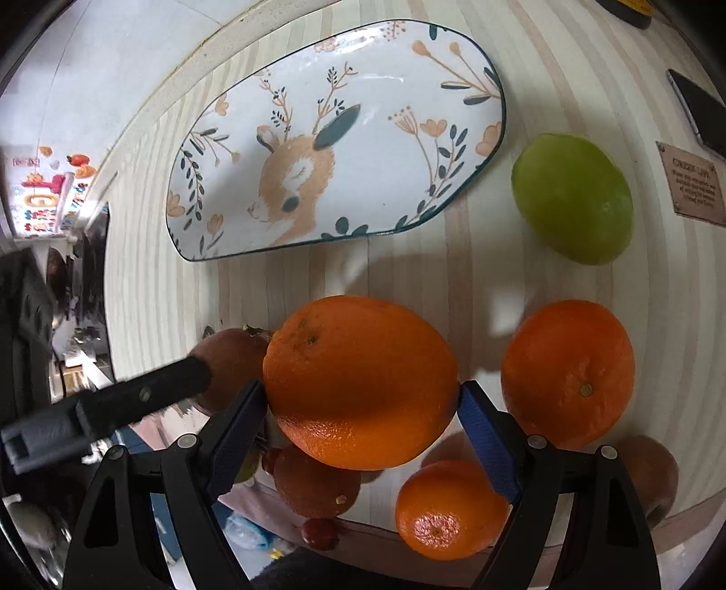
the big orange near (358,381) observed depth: 0.089 m
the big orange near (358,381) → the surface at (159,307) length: 0.303 m
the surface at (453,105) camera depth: 0.117 m
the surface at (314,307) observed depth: 0.106 m
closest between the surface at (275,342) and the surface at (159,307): the surface at (275,342)
